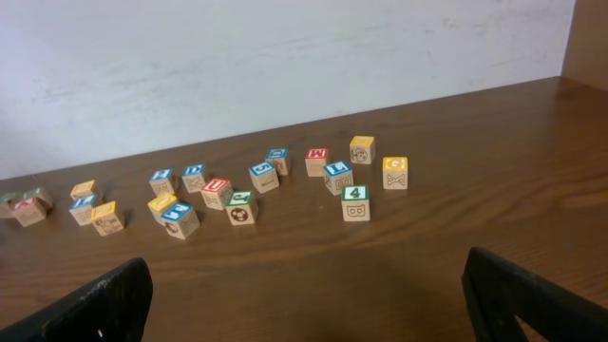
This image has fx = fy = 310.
[request] Ignore everything else; how wide is the block near x=393, y=162? Measure in metres.
[reply] About 0.028 metres, judging by the image.
